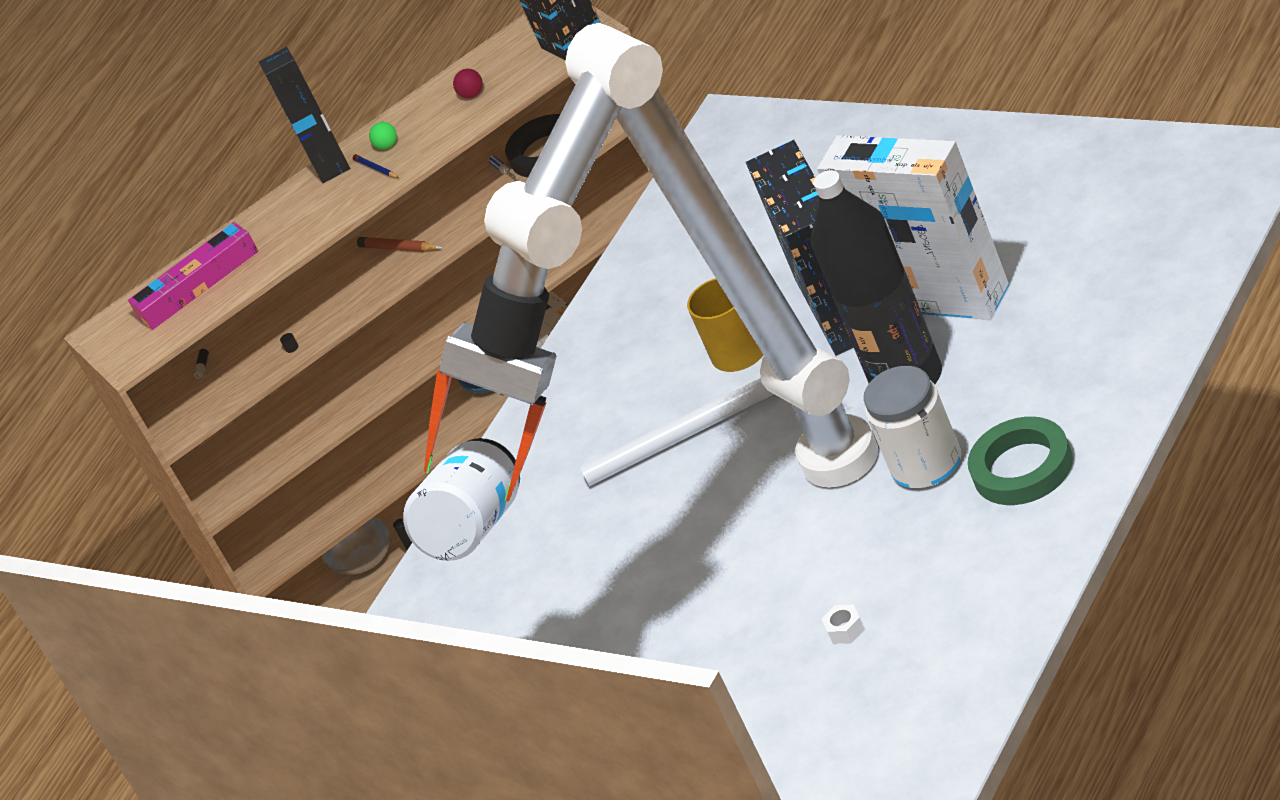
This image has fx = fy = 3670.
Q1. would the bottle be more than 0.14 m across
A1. No

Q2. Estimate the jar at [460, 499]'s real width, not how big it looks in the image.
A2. 0.08 m

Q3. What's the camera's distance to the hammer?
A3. 4.34 m

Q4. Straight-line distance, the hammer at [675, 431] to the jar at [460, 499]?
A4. 0.57 m

